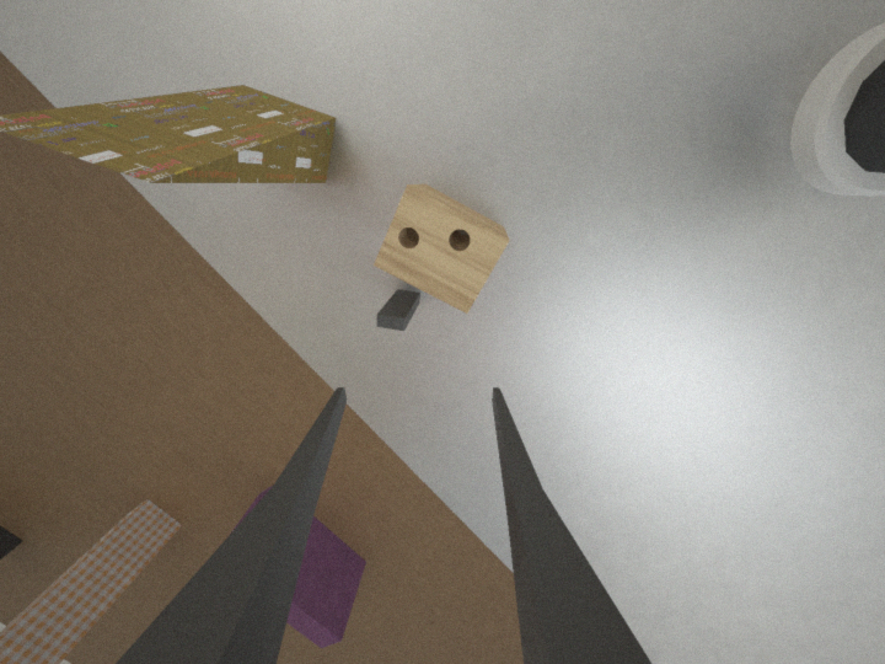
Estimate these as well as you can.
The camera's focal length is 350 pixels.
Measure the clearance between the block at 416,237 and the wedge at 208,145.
6.6cm

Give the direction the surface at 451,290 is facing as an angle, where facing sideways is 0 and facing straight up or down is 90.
90 degrees

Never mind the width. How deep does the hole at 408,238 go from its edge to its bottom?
2.2cm

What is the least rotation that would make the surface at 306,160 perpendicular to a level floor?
0 degrees

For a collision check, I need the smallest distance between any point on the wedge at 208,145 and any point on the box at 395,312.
9.2cm

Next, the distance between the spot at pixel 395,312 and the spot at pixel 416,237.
5.0cm

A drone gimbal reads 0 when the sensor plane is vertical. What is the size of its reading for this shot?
66 degrees

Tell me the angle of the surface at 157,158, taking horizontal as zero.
74 degrees

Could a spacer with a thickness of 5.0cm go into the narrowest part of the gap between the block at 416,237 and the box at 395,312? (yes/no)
No

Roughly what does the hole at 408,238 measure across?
1.2cm

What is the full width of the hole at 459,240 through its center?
1.2cm

